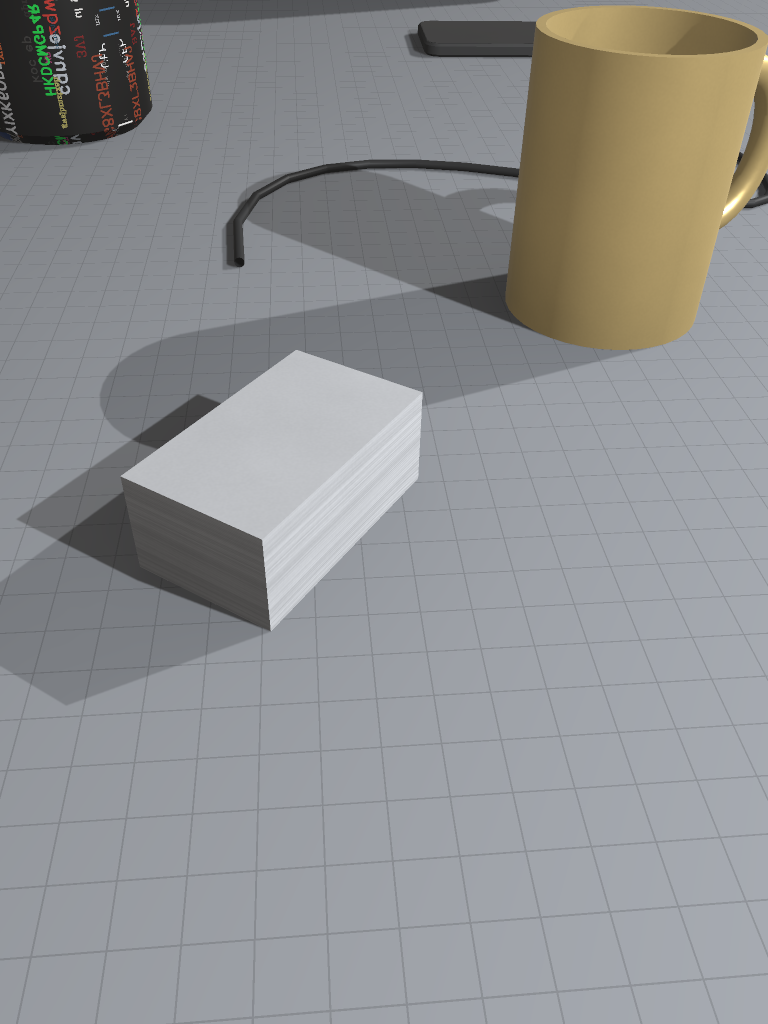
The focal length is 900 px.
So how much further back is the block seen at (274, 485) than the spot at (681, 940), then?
The block seen at (274, 485) is farther from the camera than the spot at (681, 940) by 1.9 inches.
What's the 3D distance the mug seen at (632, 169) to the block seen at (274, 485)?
The mug seen at (632, 169) and the block seen at (274, 485) are 5.9 inches apart.
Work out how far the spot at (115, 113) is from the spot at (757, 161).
The 3D distance between the spot at (115, 113) and the spot at (757, 161) comes to 12.0 inches.
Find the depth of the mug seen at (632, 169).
Seen from the camera, the mug seen at (632, 169) lies at a depth of 10.3 inches.
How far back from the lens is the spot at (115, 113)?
From where the picture was taken, the spot at (115, 113) is about 17.6 inches away.
